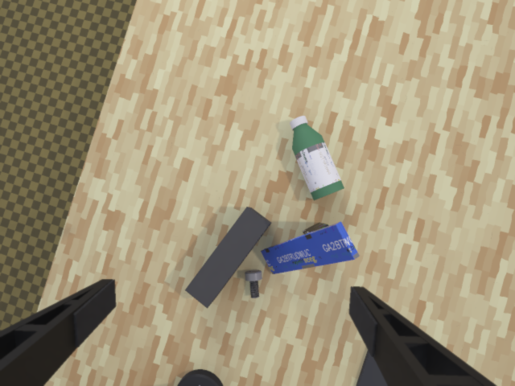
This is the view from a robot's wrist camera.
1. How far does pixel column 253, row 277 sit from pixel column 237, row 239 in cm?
8
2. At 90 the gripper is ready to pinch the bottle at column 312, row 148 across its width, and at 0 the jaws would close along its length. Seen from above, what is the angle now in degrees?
67
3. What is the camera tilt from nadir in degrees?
6
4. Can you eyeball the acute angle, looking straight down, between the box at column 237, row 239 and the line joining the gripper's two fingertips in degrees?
55
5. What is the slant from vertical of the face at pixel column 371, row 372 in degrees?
90
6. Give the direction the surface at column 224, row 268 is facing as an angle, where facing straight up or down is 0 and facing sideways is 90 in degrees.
0
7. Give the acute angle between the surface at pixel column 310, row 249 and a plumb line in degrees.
33
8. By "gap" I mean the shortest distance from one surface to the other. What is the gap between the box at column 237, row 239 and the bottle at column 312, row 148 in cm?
8
